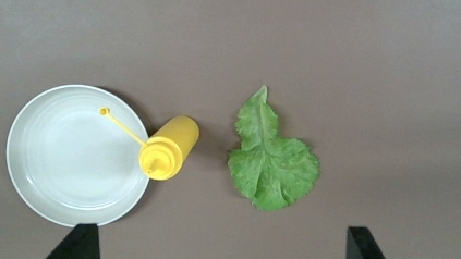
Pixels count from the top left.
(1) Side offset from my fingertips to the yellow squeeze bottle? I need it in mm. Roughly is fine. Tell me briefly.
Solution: About 77 millimeters to the left.
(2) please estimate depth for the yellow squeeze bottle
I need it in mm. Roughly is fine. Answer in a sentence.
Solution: It's 442 millimeters away.
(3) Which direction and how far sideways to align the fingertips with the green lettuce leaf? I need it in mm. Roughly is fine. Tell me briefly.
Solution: Looks like 43 millimeters to the right.
